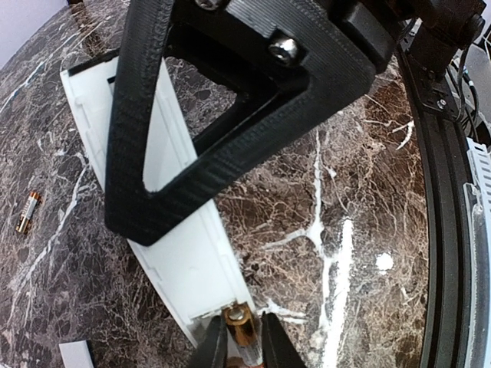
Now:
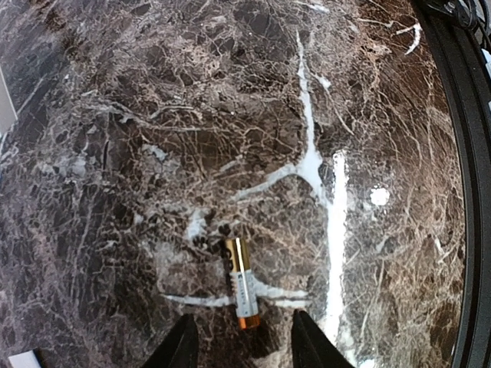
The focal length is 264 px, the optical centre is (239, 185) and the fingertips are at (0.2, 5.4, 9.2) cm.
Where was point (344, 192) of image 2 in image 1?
[337, 250]
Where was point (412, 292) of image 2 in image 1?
[381, 323]
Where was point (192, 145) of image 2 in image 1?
[238, 209]
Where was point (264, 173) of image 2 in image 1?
[284, 233]
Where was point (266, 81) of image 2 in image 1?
[292, 169]
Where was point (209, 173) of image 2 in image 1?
[248, 229]
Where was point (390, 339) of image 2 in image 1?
[363, 355]
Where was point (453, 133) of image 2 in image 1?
[425, 211]
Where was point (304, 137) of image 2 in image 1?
[313, 211]
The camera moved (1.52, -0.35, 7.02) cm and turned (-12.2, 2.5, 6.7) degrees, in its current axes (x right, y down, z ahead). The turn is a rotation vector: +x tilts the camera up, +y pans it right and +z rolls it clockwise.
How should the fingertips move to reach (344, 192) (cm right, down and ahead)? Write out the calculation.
Same point in image 1: (337, 250)
Lens distortion: too large to triangulate
Depth by eye ≈ 13.2 cm
Right of the camera ≈ 5.6 cm
Down from the camera ≈ 0.4 cm
Offset = (right, down, depth) − fingertips = (5.6, 0.4, 13.2) − (0.2, 5.4, 9.2) = (5.4, -5.0, 4.0) cm
Between the fingers? no
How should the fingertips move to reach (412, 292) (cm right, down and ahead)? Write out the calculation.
Same point in image 1: (381, 323)
Lens distortion: too large to triangulate
Depth by eye ≈ 11.8 cm
Right of the camera ≈ 9.8 cm
Down from the camera ≈ 6.1 cm
Offset = (right, down, depth) − fingertips = (9.8, 6.1, 11.8) − (0.2, 5.4, 9.2) = (9.6, 0.7, 2.6) cm
Between the fingers? no
